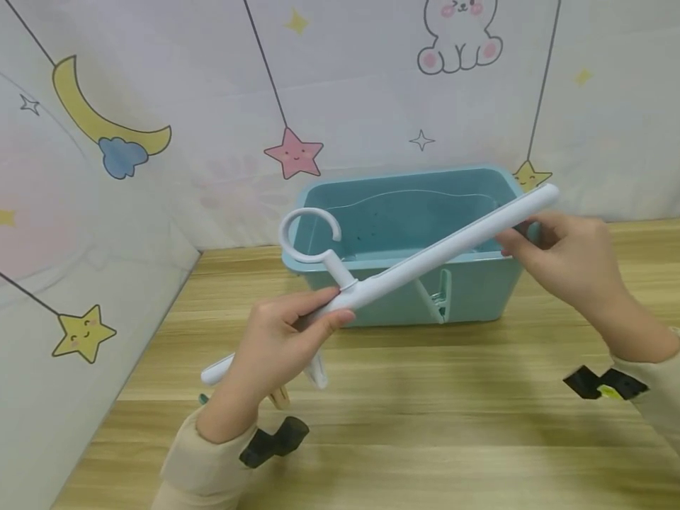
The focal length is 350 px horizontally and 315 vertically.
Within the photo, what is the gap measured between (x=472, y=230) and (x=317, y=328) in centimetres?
15.6

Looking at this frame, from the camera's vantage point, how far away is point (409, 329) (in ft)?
1.673

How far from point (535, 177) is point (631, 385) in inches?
17.23

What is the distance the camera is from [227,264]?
0.719 m

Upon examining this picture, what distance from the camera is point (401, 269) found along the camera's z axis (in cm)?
29.5

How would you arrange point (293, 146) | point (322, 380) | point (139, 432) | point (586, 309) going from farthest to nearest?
1. point (293, 146)
2. point (139, 432)
3. point (322, 380)
4. point (586, 309)

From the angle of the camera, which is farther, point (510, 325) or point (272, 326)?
point (510, 325)

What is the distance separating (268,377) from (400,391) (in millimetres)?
233

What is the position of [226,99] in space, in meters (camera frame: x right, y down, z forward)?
(-0.176, -0.268, 0.547)

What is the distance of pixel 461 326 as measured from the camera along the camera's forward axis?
1.661 ft

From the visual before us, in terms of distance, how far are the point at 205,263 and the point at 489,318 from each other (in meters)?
0.554

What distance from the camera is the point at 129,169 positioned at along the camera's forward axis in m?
0.600

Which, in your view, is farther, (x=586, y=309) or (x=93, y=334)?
(x=93, y=334)

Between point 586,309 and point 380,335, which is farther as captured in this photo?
point 380,335

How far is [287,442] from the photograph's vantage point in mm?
325

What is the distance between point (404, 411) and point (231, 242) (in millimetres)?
504

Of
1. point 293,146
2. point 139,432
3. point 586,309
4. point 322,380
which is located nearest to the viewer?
point 586,309

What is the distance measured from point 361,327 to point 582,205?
1.584 ft

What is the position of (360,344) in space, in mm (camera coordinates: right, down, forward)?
(31, 146, 512)

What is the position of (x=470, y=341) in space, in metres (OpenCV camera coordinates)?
(0.184, 0.136, 0.483)

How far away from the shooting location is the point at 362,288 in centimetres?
30.6

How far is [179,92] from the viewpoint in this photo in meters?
0.541

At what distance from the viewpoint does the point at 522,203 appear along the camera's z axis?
0.871ft
